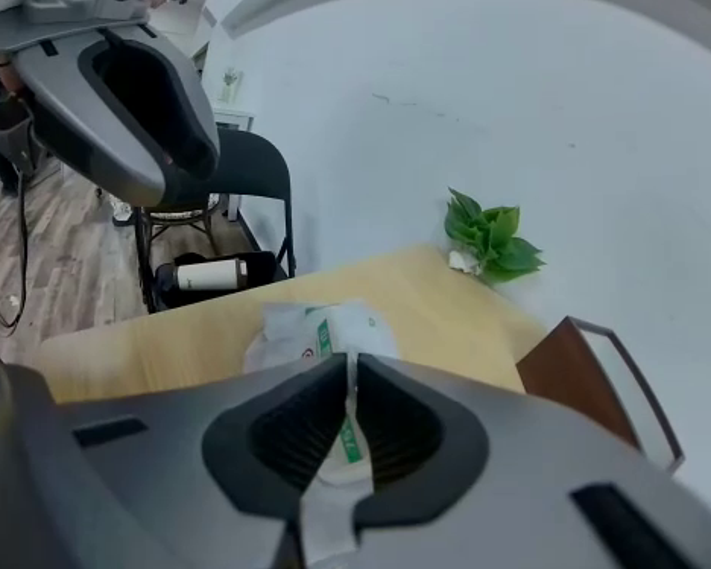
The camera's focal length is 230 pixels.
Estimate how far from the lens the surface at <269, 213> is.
116 centimeters
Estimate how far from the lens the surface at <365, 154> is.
58 centimeters
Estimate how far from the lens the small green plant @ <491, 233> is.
34 centimeters
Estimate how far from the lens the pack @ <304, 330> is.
18 centimeters
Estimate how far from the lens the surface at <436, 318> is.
31 centimeters
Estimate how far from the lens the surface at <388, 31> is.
39 centimeters
